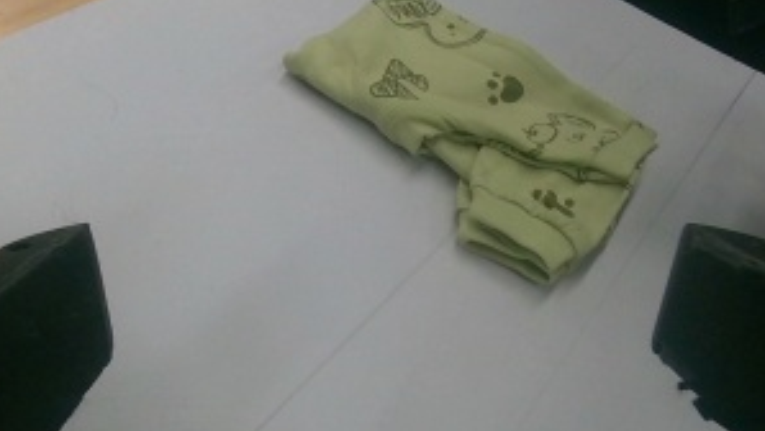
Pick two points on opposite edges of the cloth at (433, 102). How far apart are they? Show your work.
Actual size ≈ 21.7 cm
Edges: (330, 33), (613, 224)
Size in the image = √((613 - 330)² + (224 - 33)²) = 341 px
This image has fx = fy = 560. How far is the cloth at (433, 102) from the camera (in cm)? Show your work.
Depth = focal length · actual size / size in the image = 560 · 21.7 / 341 = 35.6 cm
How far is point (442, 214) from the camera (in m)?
0.337
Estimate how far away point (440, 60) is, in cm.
37.9
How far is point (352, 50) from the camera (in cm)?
36.2
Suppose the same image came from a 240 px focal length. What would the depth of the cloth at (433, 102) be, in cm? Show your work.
Depth = focal length · actual size / size in the image = 240 · 21.7 / 341 = 15.3 cm
